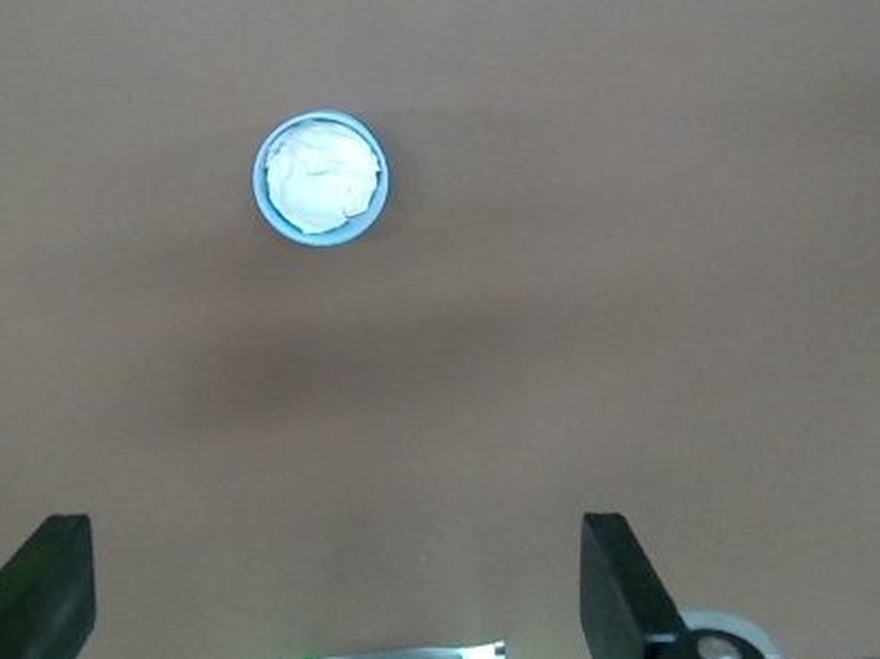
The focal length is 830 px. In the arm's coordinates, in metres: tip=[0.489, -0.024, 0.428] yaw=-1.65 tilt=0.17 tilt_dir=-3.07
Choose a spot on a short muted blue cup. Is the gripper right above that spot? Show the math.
Short muted blue cup: pixel (369, 215)
Spot straight below the gripper: (358, 169)
Offset right in the picture: about 0.005 m
Offset up in the picture: about -0.025 m
Picture right, in the arm's axes = (cos(yaw), sin(yaw)) = (cos(-1.65), sin(-1.65)) = (-0.079, -0.997)
Picture up, in the arm's axes = (-sin(yaw), cos(yaw)) = (0.997, -0.079)
Move = offset right * picture right + offset up * picture up = 0.005 * (-0.079, -0.997) + (-0.025) * (0.997, -0.079) = (-0.025, -0.003) m
Goal = tip + move = (0.489, -0.024) + (-0.025, -0.003) = (0.464, -0.027) m
Distance to move = sqrt((-0.025)^2 + (-0.003)^2) = 0.025 m
Lined up (within 0.02 m)? 0.025 >= 0.02, so no
